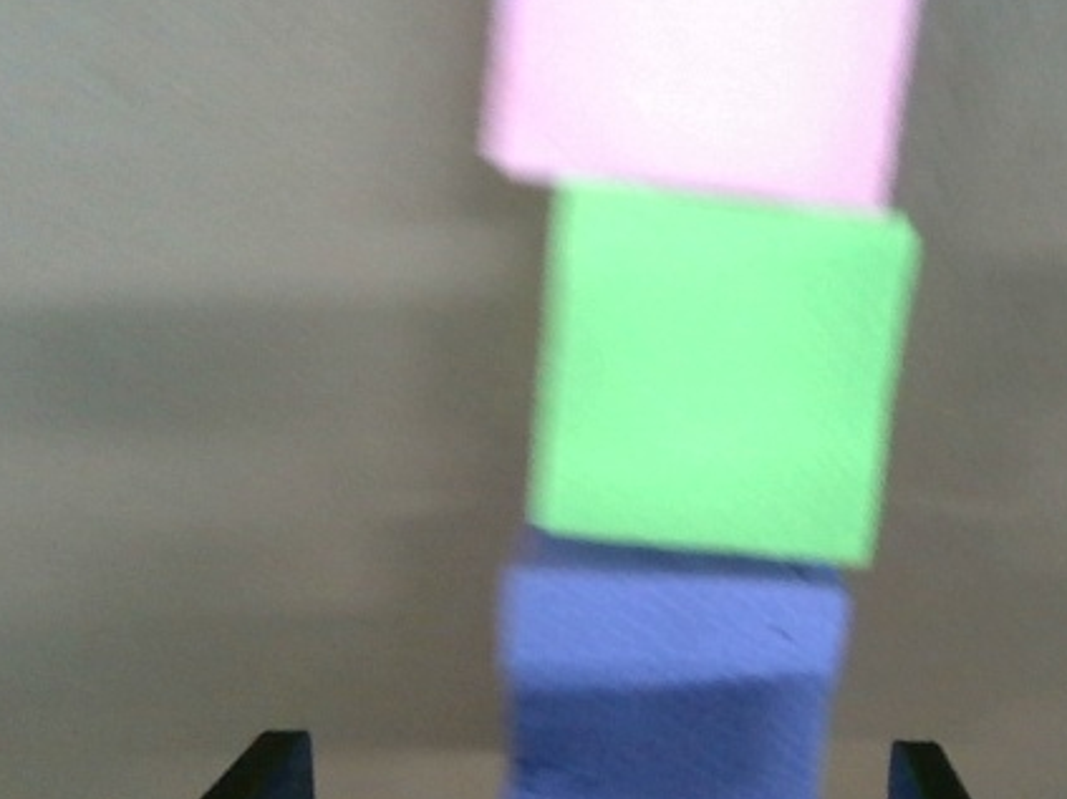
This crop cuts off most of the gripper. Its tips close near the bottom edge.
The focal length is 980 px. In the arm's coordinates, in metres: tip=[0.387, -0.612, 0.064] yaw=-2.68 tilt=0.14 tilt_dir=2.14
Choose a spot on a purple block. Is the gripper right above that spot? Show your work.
Purple block: at (669, 724)
Going straight down, the gripper lands at: (603, 778)
Error right in the picture ≈ 0.012 m
Error up in the picture ≈ 0.010 m
Picture right, in the arm's axes = (cos(yaw), sin(yaw)) = (cos(-2.68), sin(-2.68)) = (-0.895, -0.445)
Picture up, in the arm's axes = (-sin(yaw), cos(yaw)) = (0.445, -0.895)
Move = error right * picture right + error up * picture up = 0.012 * (-0.895, -0.445) + 0.010 * (0.445, -0.895) = (-0.006, -0.014) m
Target = tip + move = (0.387, -0.612) + (-0.006, -0.014) = (0.381, -0.626) m
Distance to move = sqrt((-0.006)^2 + (-0.014)^2) = 0.015 m
Lined up (within 0.02 m)? 0.015 < 0.02, so yes
